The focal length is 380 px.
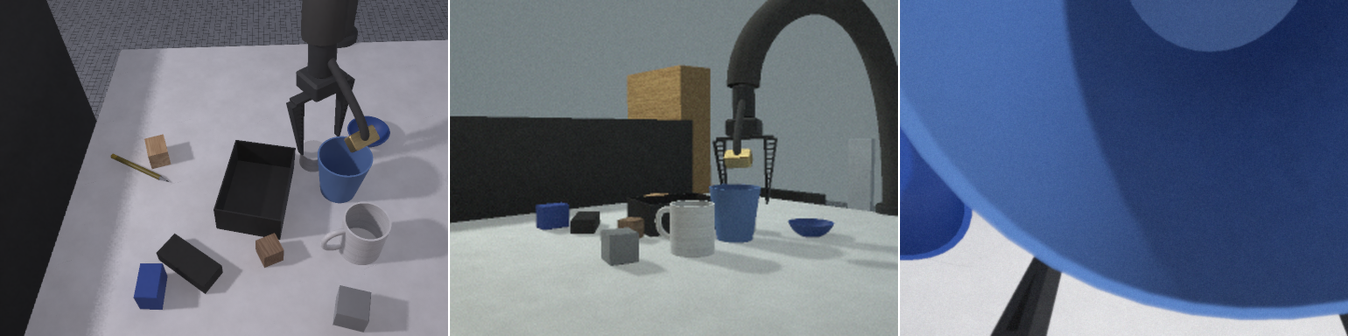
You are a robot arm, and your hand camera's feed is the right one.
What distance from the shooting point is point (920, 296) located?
8.89 inches

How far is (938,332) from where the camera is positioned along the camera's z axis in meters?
0.245

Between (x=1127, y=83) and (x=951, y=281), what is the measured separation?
173 mm

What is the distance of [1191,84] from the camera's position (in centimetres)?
11.0

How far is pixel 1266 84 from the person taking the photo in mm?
103

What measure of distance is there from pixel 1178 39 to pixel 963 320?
0.206 m

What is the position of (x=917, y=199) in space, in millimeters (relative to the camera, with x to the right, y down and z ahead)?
(-92, 14, 177)

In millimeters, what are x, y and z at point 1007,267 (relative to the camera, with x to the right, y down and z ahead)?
(-60, 52, 204)

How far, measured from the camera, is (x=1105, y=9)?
0.102 m

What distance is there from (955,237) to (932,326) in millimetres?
117

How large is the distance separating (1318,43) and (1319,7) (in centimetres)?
1.3

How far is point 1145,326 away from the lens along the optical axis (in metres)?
0.219

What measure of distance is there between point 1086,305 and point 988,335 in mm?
72

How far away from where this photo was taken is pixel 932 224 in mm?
173

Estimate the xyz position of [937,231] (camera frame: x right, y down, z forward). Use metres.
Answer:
(-0.080, 0.027, 0.170)

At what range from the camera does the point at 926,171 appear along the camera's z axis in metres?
0.169

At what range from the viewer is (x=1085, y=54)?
0.087 meters
